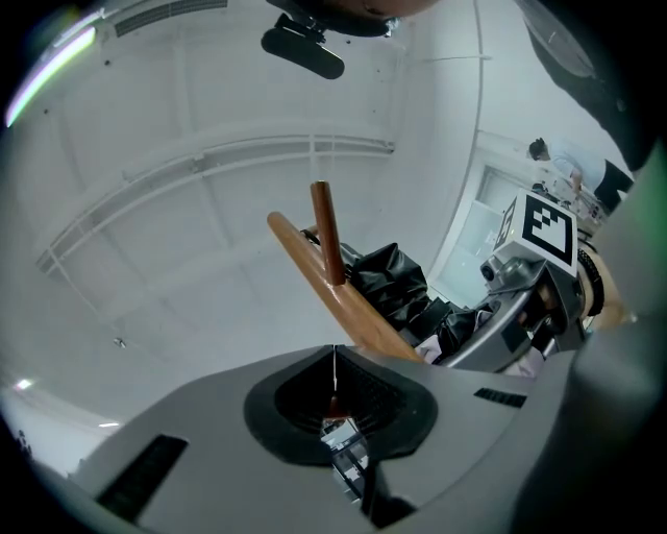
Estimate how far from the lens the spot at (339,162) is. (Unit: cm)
206.7cm

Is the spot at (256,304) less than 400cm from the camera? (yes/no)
Yes

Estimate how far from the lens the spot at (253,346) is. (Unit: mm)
3285mm

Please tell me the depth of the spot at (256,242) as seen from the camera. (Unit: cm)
213.4cm

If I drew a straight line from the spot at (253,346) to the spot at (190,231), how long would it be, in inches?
115.3in

